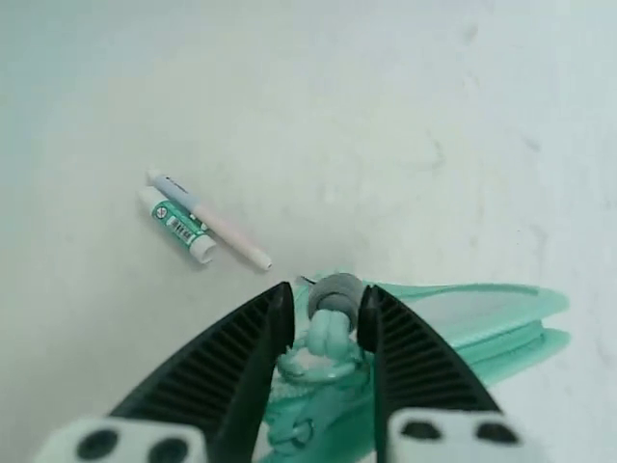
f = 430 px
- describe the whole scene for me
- A gripper with two dark fingers is at the bottom of the view, over a pale, mostly empty surface. Between and beyond the fingers is a mint green item with a long looped part and a round grey piece near it. Off to the left, a white and green tube lies next to a slim pale blue and pink stick like a pen.
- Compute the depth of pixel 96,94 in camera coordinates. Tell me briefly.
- The camera is 37.5 centimeters from pixel 96,94.
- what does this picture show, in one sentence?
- A gripper's dark fingers are around a mint green object on a pale surface, with a couple of small stationery-like items lying nearby.
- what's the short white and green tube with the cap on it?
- looks like a glue stick
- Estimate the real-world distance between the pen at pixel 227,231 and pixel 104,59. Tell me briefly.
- Looks like 19.9 centimeters.
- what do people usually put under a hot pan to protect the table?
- a trivet
